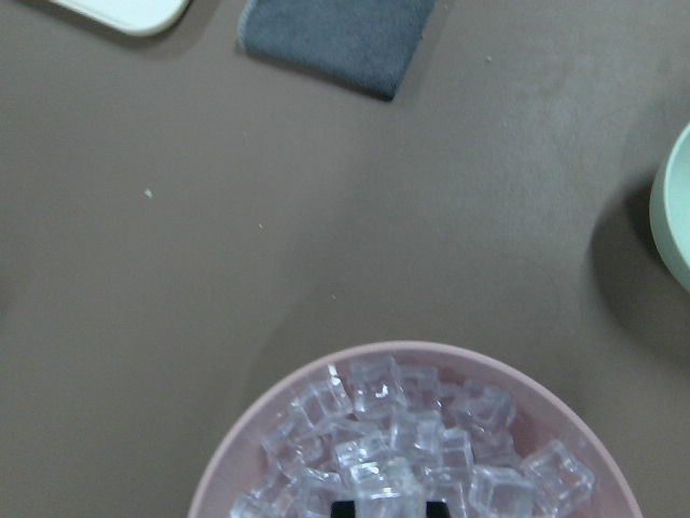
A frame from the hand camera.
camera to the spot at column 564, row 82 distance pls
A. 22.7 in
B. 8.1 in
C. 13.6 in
C.
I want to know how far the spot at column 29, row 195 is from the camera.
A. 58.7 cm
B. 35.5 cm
B.
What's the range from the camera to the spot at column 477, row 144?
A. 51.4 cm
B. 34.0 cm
B.
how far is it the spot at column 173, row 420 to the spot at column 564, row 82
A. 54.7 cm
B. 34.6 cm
B.
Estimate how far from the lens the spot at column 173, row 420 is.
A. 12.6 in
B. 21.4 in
A.
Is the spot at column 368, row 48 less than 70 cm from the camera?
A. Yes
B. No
A.
